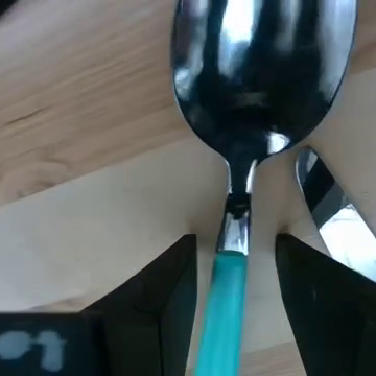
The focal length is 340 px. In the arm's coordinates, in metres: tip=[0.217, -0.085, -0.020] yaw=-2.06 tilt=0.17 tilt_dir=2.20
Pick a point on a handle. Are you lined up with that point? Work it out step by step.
Handle: pixel (227, 287)
Spot straight below the gripper: (241, 250)
Gap right in the picture ≈ -0.004 m
Gap up in the picture ≈ -0.005 m
Picture right, in the arm's axes = (cos(yaw), sin(yaw)) = (cos(-2.06), sin(-2.06)) = (-0.470, -0.883)
Picture up, in the arm's axes = (-sin(yaw), cos(yaw)) = (0.883, -0.470)
Move = gap right × picture right + gap up × picture up = -0.004 × (-0.470, -0.883) + (-0.005) × (0.883, -0.470) = (-0.003, 0.006) m
Target = tip + move = (0.217, -0.085) + (-0.003, 0.006) = (0.214, -0.079) m
Distance to move = √((-0.003)² + 0.006²) = 0.007 m
Lined up (within 0.02 m)? 0.007 < 0.02, so yes
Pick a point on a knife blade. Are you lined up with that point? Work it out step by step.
Knife blade: pixel (332, 225)
Spot straight below the gripper: (241, 250)
Gap right in the picture ≈ 0.027 m
Gap up in the picture ≈ 0.011 m
Picture right, in the arm's axes = (cos(yaw), sin(yaw)) = (cos(-2.06), sin(-2.06)) = (-0.470, -0.883)
Picture up, in the arm's axes = (-sin(yaw), cos(yaw)) = (0.883, -0.470)
Move = gap right × picture right + gap up × picture up = 0.027 × (-0.470, -0.883) + 0.011 × (0.883, -0.470) = (-0.003, -0.029) m
Target = tip + move = (0.217, -0.085) + (-0.003, -0.029) = (0.214, -0.114) m
Distance to move = √((-0.003)² + (-0.029)²) = 0.029 m
Lined up (within 0.02 m)? 0.029 ≥ 0.02, so no
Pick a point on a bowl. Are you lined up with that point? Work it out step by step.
Bowl: pixel (260, 63)
Spot straight below the gripper: (241, 250)
Gap right in the picture ≈ 0.002 m
Gap up in the picture ≈ 0.058 m
Picture right, in the arm's axes = (cos(yaw), sin(yaw)) = (cos(-2.06), sin(-2.06)) = (-0.470, -0.883)
Picture up, in the arm's axes = (-sin(yaw), cos(yaw)) = (0.883, -0.470)
Move = gap right × picture right + gap up × picture up = 0.002 × (-0.470, -0.883) + 0.058 × (0.883, -0.470) = (0.050, -0.029) m
Target = tip + move = (0.217, -0.085) + (0.050, -0.029) = (0.267, -0.114) m
Distance to move = √(0.050² + (-0.029)²) = 0.058 m
Lined up (within 0.02 m)? 0.058 ≥ 0.02, so no
